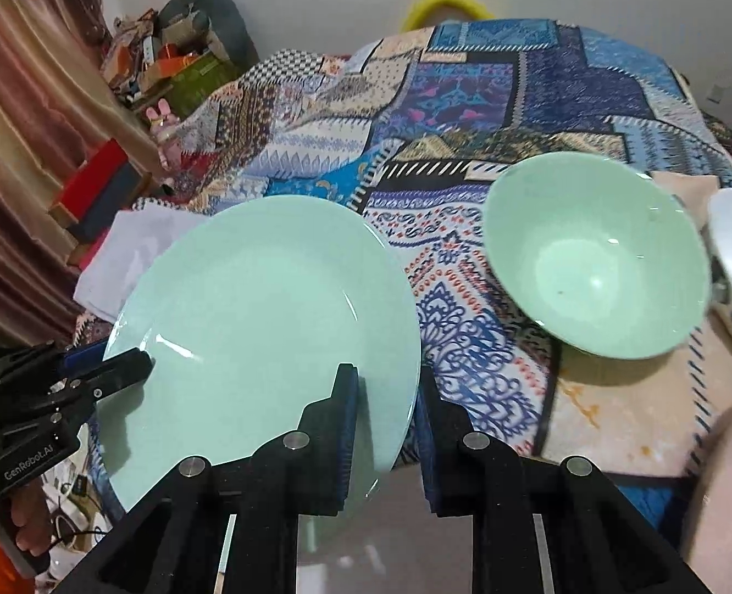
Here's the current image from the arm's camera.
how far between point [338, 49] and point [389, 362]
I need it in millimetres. My estimate is 1551 mm.
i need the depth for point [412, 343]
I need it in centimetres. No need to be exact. It's roughly 11 cm from the lens.
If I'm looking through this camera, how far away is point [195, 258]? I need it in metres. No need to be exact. The depth is 0.18 m.
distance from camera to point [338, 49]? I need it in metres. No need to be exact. I'd estimate 1.19 m.
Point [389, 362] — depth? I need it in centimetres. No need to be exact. Point [389, 362] sits about 12 cm away.
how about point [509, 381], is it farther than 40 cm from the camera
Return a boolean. false
